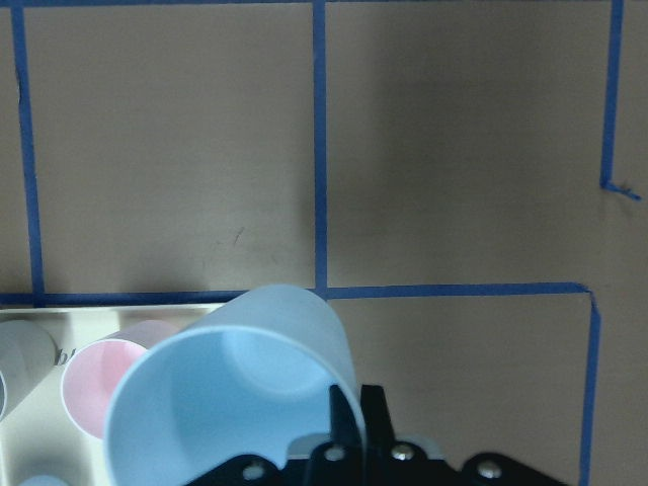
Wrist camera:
Camera distance of point (311, 370) in m? Digits only.
0.210

Point (4, 77) or point (248, 377), farther from camera?
point (4, 77)

For this image, determine the depth of point (263, 187). Use m. Digits only.
0.388

Compute the depth of point (77, 47) in camera coordinates. Use m. Digits only.
0.371

